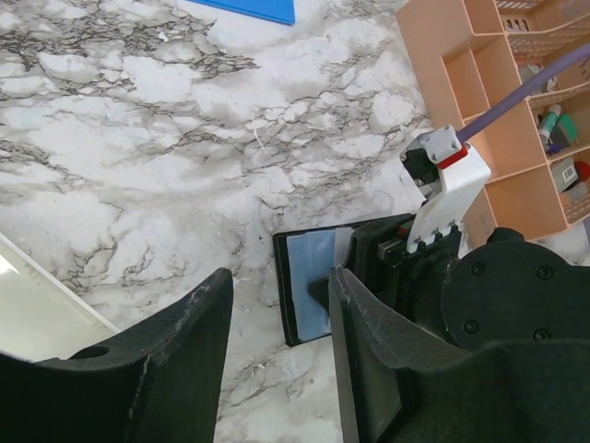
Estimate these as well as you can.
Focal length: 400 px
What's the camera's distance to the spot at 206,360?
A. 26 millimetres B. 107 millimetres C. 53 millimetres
B
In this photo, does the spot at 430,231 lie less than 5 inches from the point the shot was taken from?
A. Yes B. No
B
